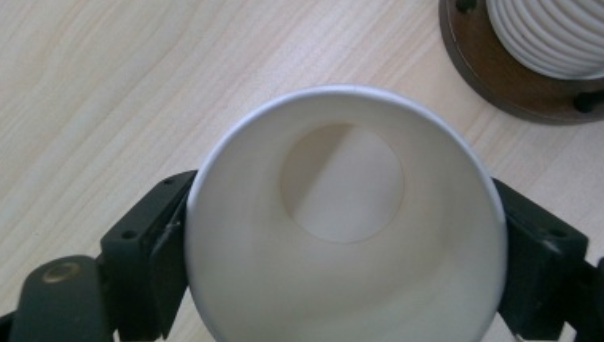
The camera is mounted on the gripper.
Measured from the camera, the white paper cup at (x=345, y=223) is 0.119 metres away.
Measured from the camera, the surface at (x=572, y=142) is 0.158 metres away.
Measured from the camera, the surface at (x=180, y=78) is 0.165 metres away.
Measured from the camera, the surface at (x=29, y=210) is 0.167 metres away.
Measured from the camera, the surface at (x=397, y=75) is 0.162 metres away.
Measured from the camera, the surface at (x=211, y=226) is 0.083 metres away.
